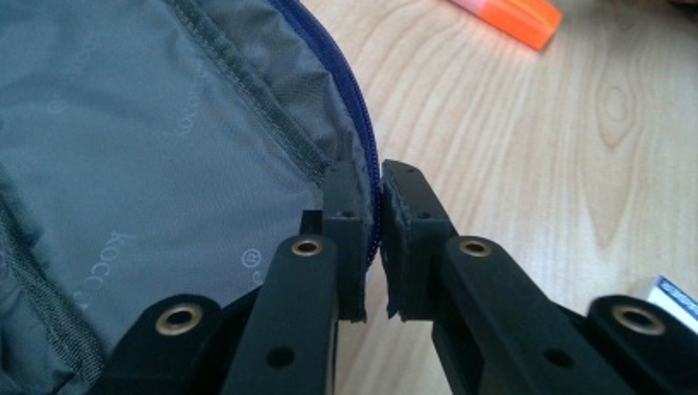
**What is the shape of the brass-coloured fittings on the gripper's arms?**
They are round, like small rings.

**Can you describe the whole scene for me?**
A black two-fingered gripper is positioned at the edge of a grey fabric item with a blue zipper. The fabric lies on a light surface with a wood grain pattern. A bright orange object is near the top, and part of a small white and blue item is at the right.

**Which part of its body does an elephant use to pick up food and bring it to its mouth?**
An elephant uses its trunk.

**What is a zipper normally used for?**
It is used to fasten and unfasten two edges of fabric, such as the opening of a bag.

**What depth would a depth sensor at the camera report for the point at [435, 82]?**
approximately 18.3 cm

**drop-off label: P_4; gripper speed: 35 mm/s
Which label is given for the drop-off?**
P_4

